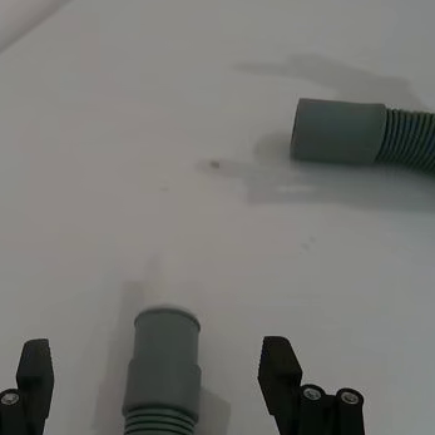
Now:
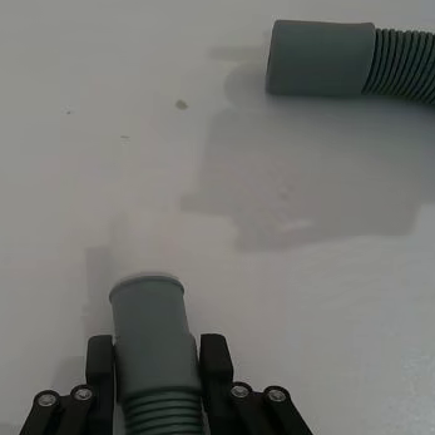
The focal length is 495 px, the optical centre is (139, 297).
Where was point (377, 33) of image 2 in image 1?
[388, 112]
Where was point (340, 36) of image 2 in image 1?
[355, 114]
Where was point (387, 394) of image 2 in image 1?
[398, 422]
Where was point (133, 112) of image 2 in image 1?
[172, 168]
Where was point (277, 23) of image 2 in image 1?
[301, 100]
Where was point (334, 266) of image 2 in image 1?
[349, 308]
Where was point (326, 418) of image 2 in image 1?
out of view
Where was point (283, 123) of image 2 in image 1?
[304, 184]
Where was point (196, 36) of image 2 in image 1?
[228, 109]
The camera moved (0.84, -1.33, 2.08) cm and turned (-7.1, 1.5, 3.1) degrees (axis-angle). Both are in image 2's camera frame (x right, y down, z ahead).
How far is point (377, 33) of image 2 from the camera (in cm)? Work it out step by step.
Match in image 1: (388, 112)
Lens distortion: small
With the camera's turn undone = (388, 112) rotated by (7.1, -1.5, -3.1) degrees = (373, 27)
Disparity in y = 27 − 33 = -6 px, too small to triangulate
Depth by eye ≈ 20.0 cm
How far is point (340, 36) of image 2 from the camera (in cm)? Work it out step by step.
Match in image 1: (355, 114)
Lens distortion: small
With the camera's turn undone = (355, 114) rotated by (7.1, -1.5, -3.1) degrees = (339, 31)
Disparity in y = 31 − 36 = -5 px, too small to triangulate
Depth by eye ≈ 20.1 cm
